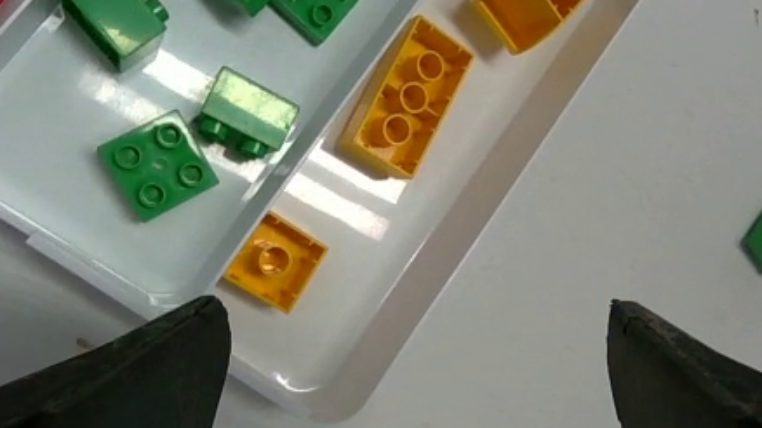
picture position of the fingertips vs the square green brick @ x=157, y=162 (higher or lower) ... lower
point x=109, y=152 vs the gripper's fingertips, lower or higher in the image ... higher
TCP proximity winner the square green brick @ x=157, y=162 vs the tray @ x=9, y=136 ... square green brick
